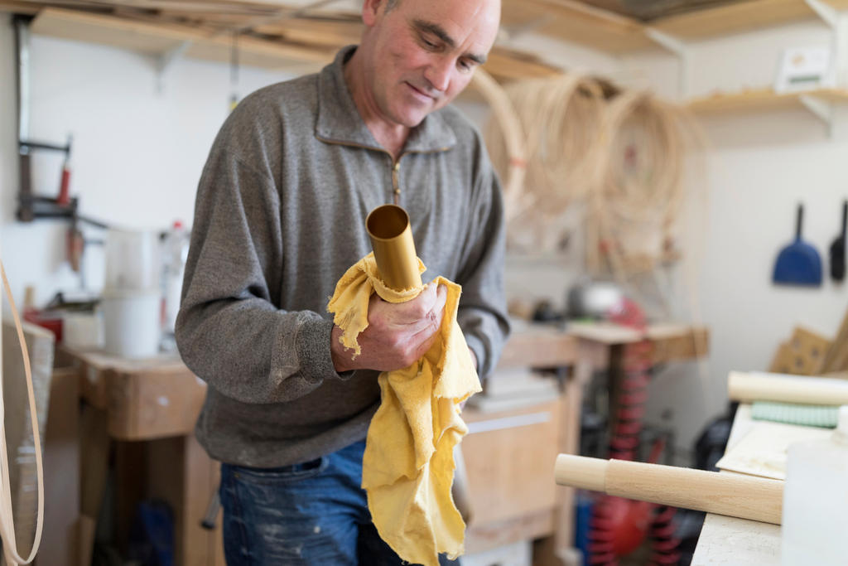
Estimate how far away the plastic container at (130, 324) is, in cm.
172.2
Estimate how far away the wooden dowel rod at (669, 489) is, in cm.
77.1
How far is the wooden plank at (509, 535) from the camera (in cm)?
238.3
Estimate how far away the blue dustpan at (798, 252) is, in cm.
285.7
